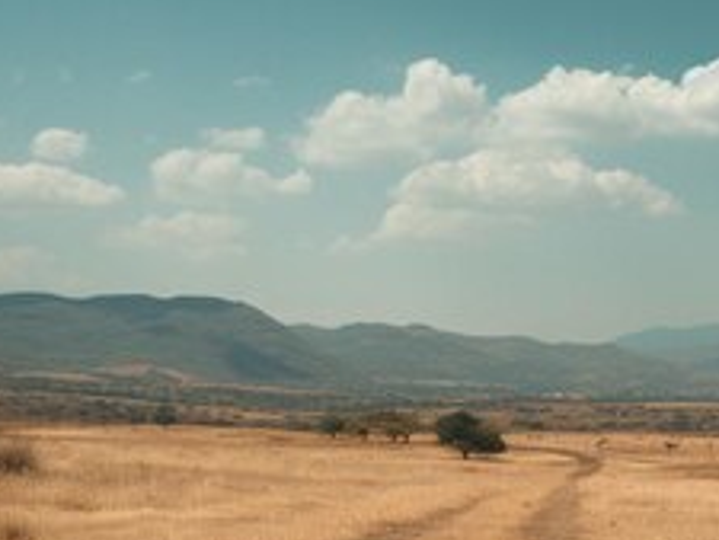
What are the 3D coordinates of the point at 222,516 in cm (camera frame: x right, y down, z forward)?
(-330, 608, 2702)

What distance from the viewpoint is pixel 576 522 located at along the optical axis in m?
28.3

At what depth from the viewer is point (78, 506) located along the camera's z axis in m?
29.5

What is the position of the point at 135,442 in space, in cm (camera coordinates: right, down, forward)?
(-1419, 1134, 7257)

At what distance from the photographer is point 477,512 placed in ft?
104

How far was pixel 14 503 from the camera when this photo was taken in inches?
1156

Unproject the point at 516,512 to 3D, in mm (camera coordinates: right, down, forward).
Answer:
(4701, 7288, 31858)

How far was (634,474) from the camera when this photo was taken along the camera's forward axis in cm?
6127

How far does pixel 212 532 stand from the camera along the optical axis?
22.3m

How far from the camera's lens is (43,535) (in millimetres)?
21660

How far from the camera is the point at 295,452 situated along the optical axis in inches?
2869

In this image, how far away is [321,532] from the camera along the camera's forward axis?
23.4 m
